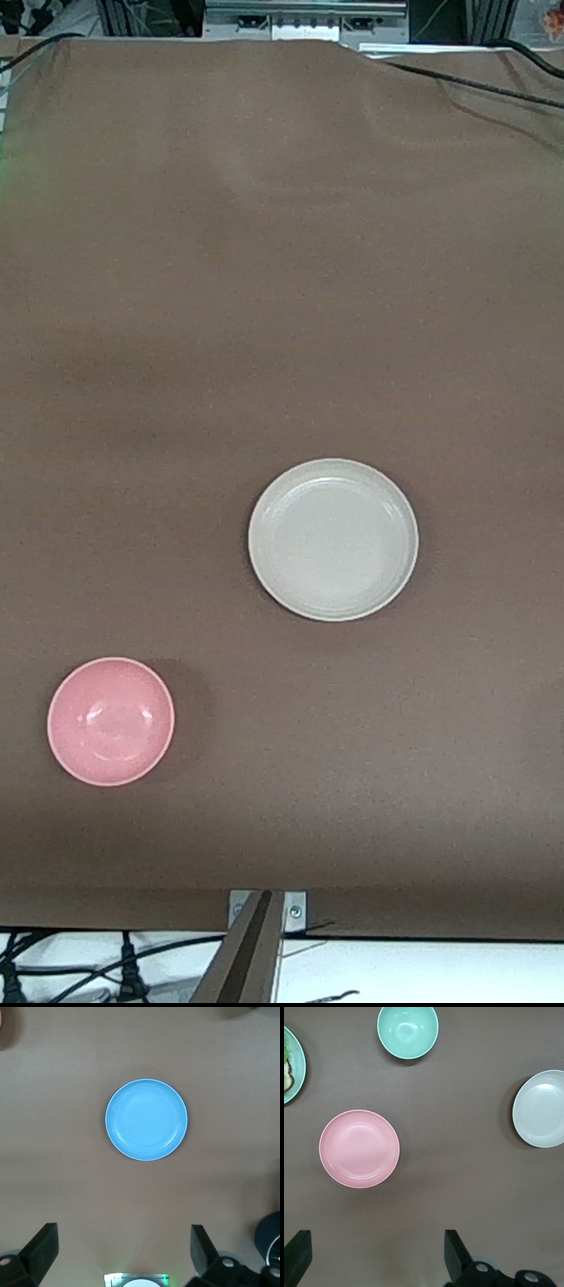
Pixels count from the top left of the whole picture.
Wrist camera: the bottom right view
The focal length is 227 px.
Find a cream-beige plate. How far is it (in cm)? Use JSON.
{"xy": [547, 1109], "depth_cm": 58.9}
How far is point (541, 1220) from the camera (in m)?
0.653
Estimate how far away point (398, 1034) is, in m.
0.529
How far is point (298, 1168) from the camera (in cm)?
58.1
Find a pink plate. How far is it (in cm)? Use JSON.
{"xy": [359, 1149], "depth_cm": 58.2}
